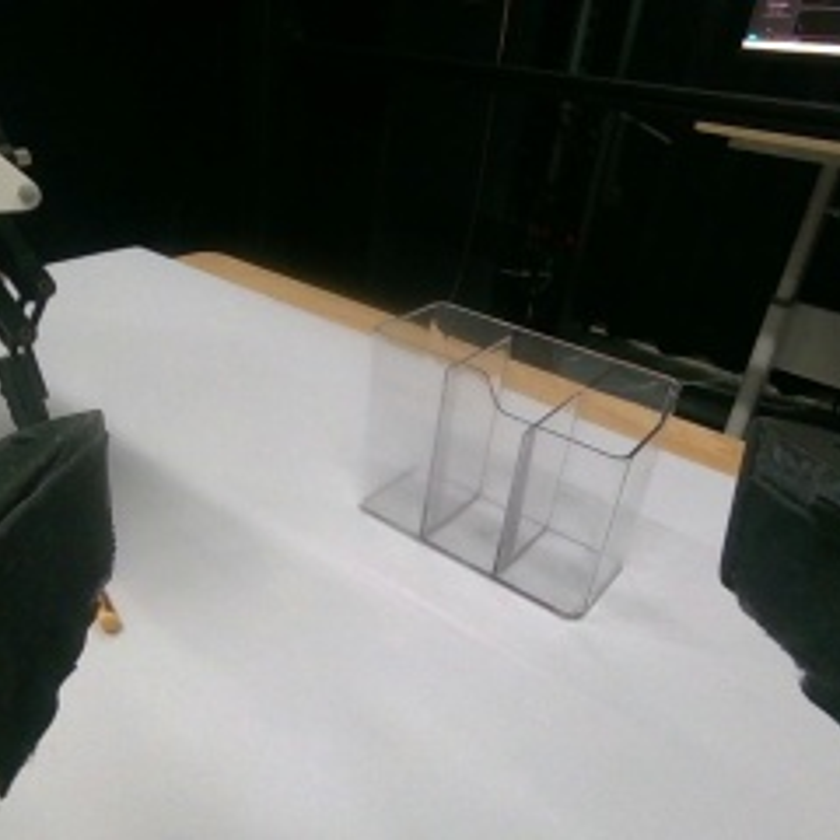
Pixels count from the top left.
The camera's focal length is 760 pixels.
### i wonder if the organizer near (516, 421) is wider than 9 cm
Yes

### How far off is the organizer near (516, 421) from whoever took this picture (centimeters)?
~32.5 cm

